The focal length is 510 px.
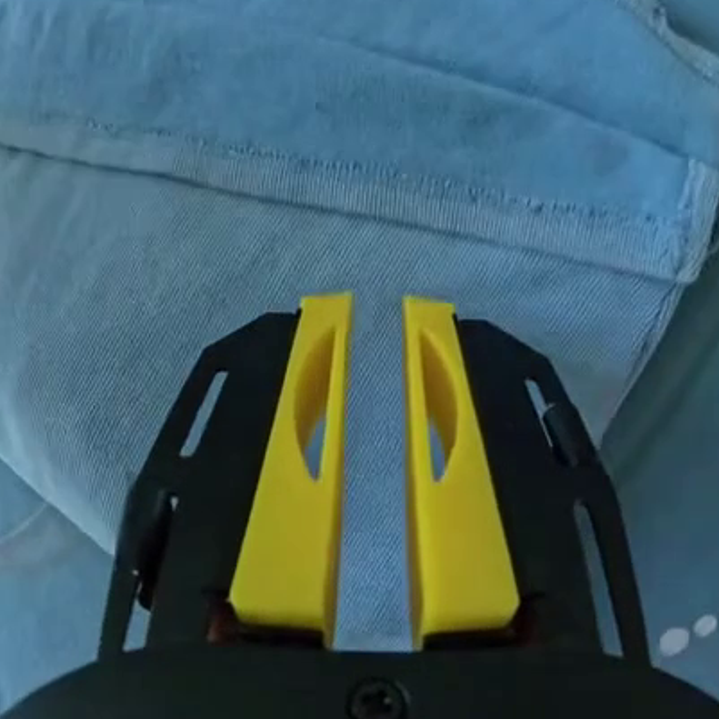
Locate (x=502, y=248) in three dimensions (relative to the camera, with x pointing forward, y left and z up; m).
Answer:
(0.250, -0.074, 0.057)

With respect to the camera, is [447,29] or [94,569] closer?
[447,29]

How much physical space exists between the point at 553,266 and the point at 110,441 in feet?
0.80

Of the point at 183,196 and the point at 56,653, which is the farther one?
the point at 56,653

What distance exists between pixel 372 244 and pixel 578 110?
128 mm

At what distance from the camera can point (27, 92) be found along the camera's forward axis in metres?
0.25

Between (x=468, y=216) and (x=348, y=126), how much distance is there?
0.08m

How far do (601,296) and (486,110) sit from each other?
112mm

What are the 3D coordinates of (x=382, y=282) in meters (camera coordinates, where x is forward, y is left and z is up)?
(0.251, -0.011, 0.038)

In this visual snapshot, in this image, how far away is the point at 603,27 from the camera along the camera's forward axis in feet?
0.66

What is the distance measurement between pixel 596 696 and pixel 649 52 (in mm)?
270

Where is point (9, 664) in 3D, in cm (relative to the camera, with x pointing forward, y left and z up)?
(35.8, 32.2, -28.6)

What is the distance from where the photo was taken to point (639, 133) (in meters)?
0.21

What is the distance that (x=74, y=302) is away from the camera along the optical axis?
244mm

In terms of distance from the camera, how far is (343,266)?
0.25 m

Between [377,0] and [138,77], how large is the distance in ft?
0.47

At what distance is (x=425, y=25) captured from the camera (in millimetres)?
236

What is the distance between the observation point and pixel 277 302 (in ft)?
0.81

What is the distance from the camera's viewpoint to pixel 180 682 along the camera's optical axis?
49 millimetres

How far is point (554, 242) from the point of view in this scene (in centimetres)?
24.0
